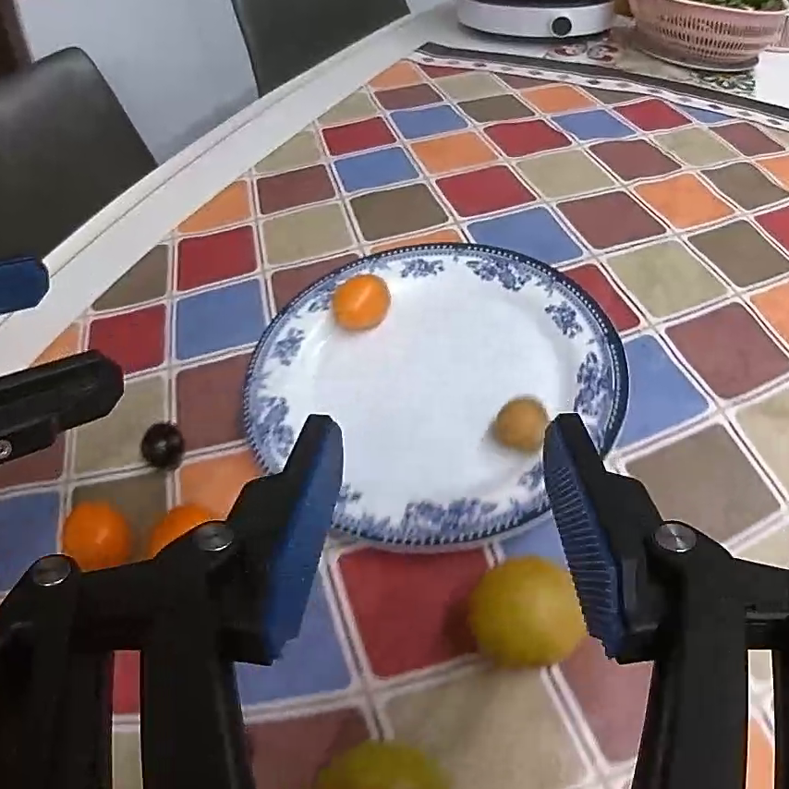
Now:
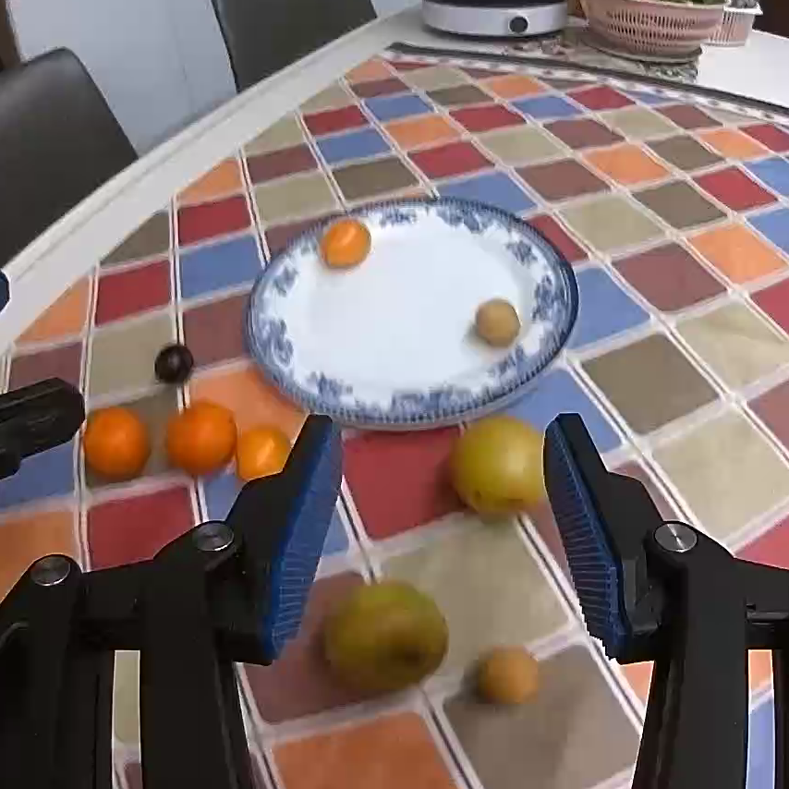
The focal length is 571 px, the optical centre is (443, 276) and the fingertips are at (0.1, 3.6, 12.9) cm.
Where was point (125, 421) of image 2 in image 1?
[108, 518]
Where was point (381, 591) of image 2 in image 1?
[382, 759]
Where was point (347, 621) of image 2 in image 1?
out of view
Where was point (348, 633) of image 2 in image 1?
out of view
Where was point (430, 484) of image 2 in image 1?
[445, 621]
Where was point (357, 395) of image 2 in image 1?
[365, 505]
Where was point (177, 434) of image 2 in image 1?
[164, 536]
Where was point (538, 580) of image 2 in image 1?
[557, 730]
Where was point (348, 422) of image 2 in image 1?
[353, 538]
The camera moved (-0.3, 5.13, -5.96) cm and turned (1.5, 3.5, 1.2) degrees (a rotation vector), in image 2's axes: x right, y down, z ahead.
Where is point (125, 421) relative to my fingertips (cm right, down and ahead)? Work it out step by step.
Match in image 1: (108, 518)
Lens distortion: too large to triangulate
Depth by eye ≈ 27.2 cm
Right of the camera ≈ -17.5 cm
Down from the camera ≈ 8.0 cm
Offset = (right, down, depth) − fingertips = (-17.5, 8.0, 27.2) − (0.1, 3.6, 12.9) = (-17.6, 4.4, 14.3) cm
Would the fingertips close on that exact spot? no
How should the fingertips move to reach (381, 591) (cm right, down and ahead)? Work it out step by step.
Match in image 1: (382, 759)
Lens distortion: too large to triangulate
Depth by eye ≈ 19.5 cm
Right of the camera ≈ -2.4 cm
Down from the camera ≈ 12.1 cm
Offset = (right, down, depth) − fingertips = (-2.4, 12.1, 19.5) − (0.1, 3.6, 12.9) = (-2.5, 8.5, 6.6) cm
Would the fingertips close on that exact spot? no
